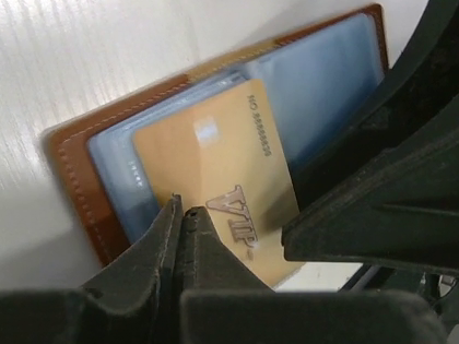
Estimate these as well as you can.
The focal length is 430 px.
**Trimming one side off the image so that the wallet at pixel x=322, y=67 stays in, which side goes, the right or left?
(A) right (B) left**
B

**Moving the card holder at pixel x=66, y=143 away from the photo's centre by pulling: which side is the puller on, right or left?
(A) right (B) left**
B

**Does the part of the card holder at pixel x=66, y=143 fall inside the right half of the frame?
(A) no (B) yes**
A

